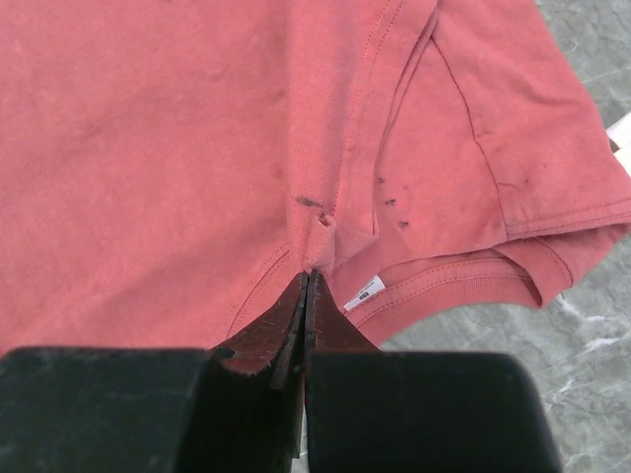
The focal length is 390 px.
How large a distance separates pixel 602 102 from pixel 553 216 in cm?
8.0

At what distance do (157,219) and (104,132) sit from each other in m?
0.05

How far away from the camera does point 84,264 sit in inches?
8.27

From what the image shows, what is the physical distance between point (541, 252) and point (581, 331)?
6.2 centimetres

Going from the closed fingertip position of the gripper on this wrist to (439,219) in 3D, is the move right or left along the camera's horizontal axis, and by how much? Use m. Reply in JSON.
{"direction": "right", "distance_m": 0.068}

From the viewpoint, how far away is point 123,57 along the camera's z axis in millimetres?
199

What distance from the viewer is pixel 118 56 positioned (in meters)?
0.20

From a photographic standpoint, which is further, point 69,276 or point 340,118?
point 69,276

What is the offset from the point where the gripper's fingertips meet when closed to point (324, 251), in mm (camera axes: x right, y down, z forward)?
(6, -12, 7)

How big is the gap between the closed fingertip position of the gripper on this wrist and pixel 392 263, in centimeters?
7.9

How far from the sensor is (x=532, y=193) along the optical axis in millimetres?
201

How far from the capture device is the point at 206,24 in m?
0.20

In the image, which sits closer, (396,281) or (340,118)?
(340,118)

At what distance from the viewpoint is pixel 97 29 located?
197mm

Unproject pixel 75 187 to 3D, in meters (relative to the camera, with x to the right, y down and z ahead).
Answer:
(-0.132, -0.025, 0.204)

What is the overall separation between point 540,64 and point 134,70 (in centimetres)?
21.5

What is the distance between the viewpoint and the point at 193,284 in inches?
8.41

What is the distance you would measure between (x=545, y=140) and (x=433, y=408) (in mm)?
212

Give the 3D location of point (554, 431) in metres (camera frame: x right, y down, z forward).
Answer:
(0.143, 0.121, 0.237)

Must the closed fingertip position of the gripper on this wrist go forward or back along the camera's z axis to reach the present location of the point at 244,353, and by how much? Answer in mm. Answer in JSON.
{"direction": "back", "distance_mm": 74}

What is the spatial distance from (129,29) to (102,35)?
14 mm

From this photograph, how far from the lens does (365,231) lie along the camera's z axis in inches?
7.16

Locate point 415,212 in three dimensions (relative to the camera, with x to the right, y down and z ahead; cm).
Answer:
(5.0, -1.2, 21.0)

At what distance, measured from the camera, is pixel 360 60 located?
7.43 inches
